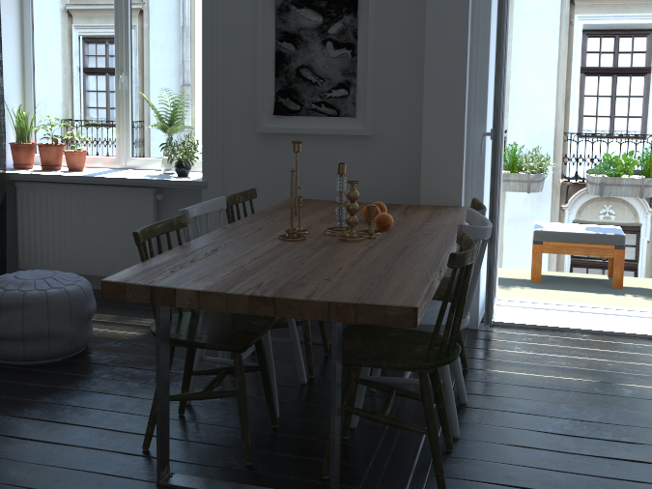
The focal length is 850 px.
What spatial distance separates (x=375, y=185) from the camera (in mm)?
4906

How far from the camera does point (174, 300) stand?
266cm

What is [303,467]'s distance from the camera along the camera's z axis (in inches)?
121

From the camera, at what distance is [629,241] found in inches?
503

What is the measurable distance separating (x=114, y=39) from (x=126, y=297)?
135 inches

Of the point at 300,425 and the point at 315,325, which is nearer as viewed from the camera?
the point at 300,425

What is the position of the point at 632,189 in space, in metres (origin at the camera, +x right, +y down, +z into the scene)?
(2.14, -0.39, 6.10)

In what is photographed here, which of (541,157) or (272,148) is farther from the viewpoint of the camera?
(541,157)

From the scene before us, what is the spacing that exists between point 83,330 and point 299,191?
4.99ft

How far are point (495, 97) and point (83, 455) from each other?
2.78 meters

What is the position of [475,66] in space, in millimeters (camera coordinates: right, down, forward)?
(812, -971, 4635)

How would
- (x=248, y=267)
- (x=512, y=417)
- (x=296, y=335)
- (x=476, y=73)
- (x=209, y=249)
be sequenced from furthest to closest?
(x=476, y=73), (x=296, y=335), (x=512, y=417), (x=209, y=249), (x=248, y=267)

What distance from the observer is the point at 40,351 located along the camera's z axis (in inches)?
159

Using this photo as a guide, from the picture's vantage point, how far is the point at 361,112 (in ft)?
15.9

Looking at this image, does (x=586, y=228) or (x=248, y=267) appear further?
(x=586, y=228)

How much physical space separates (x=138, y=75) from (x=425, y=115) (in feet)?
7.05

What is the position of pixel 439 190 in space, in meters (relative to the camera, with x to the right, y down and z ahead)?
(0.61, -0.29, 4.63)

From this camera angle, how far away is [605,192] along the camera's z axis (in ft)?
20.2

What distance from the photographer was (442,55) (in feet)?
14.8

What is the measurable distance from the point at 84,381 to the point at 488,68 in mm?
2644

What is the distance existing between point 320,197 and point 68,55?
2173 mm

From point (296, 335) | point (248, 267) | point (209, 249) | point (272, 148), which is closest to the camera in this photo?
point (248, 267)

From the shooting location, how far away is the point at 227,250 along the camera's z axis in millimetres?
3259
